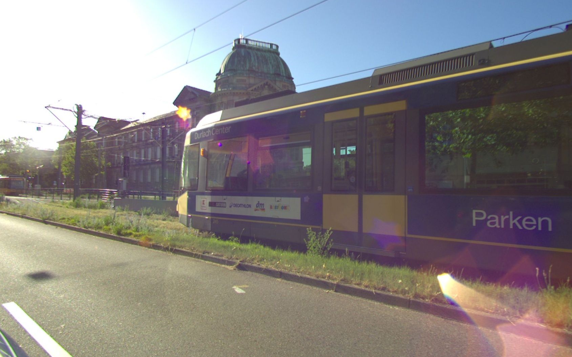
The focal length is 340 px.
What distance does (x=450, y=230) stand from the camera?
4.87m

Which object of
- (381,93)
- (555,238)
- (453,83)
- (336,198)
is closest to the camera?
(555,238)

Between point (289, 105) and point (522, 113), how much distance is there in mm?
4269

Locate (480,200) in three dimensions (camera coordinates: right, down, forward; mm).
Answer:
(2626, 290, 4639)

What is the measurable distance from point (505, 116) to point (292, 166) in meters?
4.07

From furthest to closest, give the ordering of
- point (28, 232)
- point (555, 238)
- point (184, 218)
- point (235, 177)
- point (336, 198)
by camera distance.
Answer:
1. point (28, 232)
2. point (184, 218)
3. point (235, 177)
4. point (336, 198)
5. point (555, 238)

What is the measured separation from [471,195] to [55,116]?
93.1 ft

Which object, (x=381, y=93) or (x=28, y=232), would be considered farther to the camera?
(x=28, y=232)

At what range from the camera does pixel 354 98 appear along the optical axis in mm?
5956

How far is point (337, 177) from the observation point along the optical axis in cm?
602

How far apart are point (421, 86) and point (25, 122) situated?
89.9 ft

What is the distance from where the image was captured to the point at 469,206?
4.72 metres

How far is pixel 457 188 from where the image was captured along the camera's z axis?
4826mm

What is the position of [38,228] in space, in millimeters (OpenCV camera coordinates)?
(-8361, 1650, 11209)

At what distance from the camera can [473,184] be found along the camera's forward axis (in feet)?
15.3

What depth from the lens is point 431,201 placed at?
198 inches

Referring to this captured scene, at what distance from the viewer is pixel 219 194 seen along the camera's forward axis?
8144 mm

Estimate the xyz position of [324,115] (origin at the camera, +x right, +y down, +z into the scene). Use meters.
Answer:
(0.72, -1.15, 6.32)

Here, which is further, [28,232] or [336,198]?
[28,232]

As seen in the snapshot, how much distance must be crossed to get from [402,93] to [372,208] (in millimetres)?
1838

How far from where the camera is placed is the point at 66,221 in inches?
484

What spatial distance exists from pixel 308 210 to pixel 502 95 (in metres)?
3.52

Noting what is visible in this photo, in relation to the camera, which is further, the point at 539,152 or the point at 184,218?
the point at 184,218
